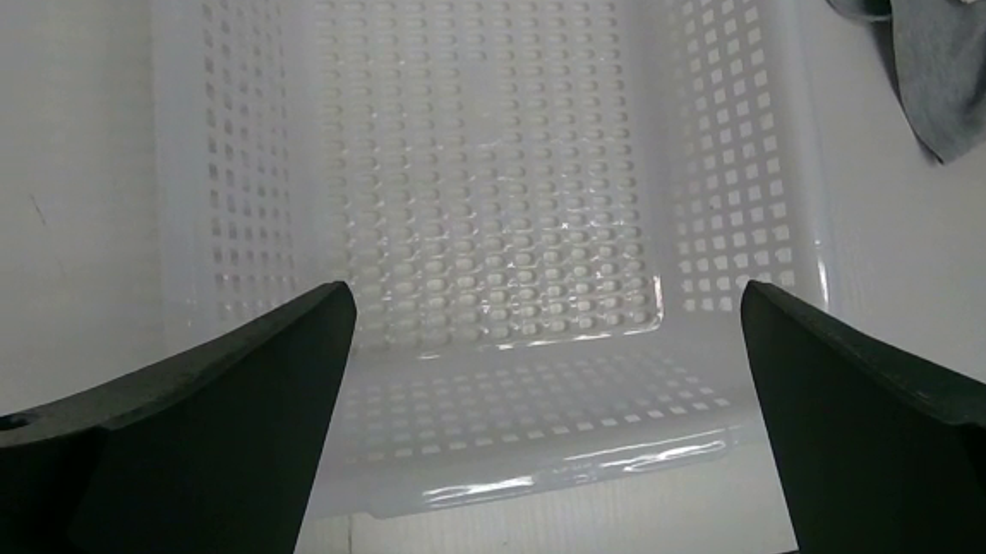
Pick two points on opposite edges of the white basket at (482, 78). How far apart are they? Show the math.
Actual span ≈ 26.4 cm
Edges: (157, 159), (812, 140)
Apparent span = √((812 − 157)² + (159 − 140)²) = 655 px
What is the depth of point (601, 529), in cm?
36.1
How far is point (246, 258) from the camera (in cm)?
27.4
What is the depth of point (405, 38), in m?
0.362
